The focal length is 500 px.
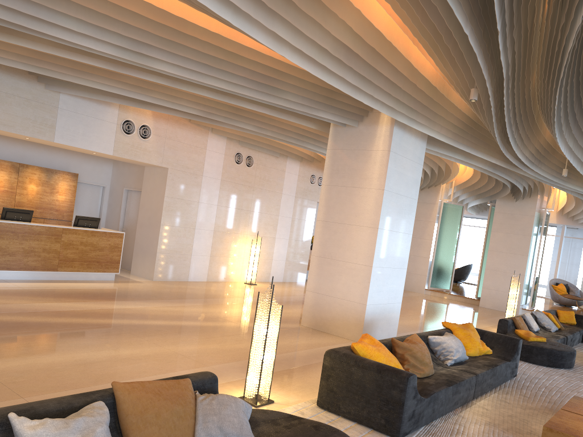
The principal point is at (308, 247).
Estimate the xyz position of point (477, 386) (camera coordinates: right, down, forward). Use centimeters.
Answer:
(196, 162, 587)

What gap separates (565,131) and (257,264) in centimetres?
833

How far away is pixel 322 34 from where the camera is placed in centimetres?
540

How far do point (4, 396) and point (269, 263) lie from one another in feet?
35.0

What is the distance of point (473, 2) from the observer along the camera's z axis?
4081 mm

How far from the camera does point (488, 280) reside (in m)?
16.4

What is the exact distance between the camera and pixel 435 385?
201 inches

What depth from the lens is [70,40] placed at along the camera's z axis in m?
6.02

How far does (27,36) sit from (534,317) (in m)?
10.3

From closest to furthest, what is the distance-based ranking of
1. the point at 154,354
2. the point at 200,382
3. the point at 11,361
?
the point at 200,382 < the point at 11,361 < the point at 154,354

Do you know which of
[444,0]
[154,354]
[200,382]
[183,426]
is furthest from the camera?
[154,354]

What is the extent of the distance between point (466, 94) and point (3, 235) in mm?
8015

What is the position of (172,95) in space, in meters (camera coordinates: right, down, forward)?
(-2.43, -2.71, 8.96)

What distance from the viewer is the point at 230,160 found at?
508 inches

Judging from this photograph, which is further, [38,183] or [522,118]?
[38,183]

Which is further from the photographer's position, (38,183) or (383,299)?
(38,183)

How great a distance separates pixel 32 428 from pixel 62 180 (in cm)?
1073

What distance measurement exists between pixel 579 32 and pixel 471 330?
4185 millimetres

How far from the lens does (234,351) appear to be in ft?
21.3

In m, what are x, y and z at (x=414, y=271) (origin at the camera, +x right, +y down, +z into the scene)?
(3.84, 0.85, 18.32)

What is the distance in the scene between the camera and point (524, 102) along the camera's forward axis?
7.22m

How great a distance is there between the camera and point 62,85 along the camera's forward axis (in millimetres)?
9100
